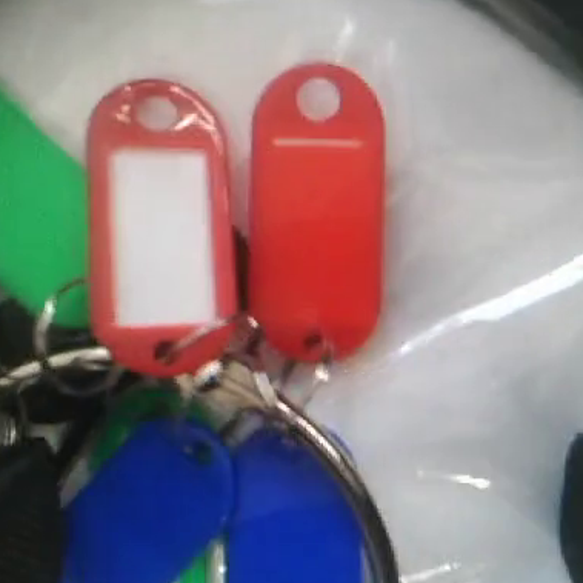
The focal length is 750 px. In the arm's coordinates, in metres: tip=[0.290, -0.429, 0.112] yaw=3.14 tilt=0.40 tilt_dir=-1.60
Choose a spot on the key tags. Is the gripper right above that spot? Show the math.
Key tags: at (166, 231)
Going straight down, the gripper lands at: (311, 490)
Gap right in the image: about -0.021 m
Gap up in the image: about 0.039 m
Image right, in the arm's axes = (cos(yaw), sin(yaw)) = (cos(3.14), sin(3.14)) = (-1.000, 0.002)
Image up, in the arm's axes = (-sin(yaw), cos(yaw)) = (-0.002, -1.000)
Move = gap right * image right + gap up * image up = -0.021 * (-1.000, 0.002) + 0.039 * (-0.002, -1.000) = (0.021, -0.039) m
New position = tip + move = (0.290, -0.429) + (0.021, -0.039) = (0.311, -0.468) m
Distance to move = sqrt(0.021^2 + (-0.039)^2) = 0.044 m
Lined up (within 0.02 m)? 0.044 >= 0.02, so no
